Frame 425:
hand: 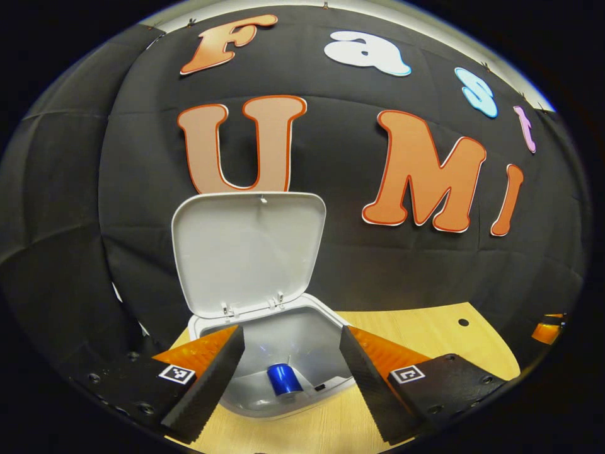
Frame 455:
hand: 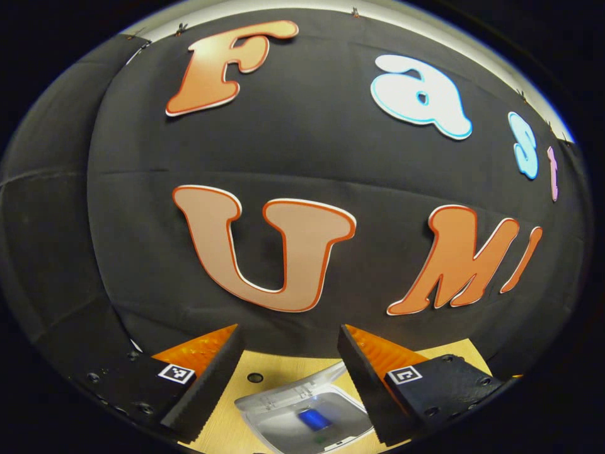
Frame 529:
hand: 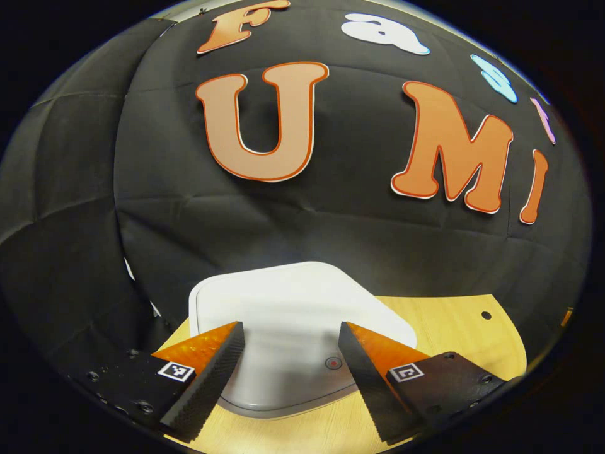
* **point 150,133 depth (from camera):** 39 cm.
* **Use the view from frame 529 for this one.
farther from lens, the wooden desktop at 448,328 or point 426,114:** The wooden desktop at 448,328.
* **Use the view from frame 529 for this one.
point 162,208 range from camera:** 50 cm.
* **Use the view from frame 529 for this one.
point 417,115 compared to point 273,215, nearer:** Point 417,115.
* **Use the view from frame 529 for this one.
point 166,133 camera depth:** 41 cm.
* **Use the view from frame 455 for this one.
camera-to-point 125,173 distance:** 31 cm.
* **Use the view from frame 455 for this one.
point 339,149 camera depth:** 32 cm.
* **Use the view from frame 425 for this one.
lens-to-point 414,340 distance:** 51 cm.
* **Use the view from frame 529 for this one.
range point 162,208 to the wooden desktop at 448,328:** 101 cm.
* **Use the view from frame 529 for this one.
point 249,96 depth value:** 36 cm.
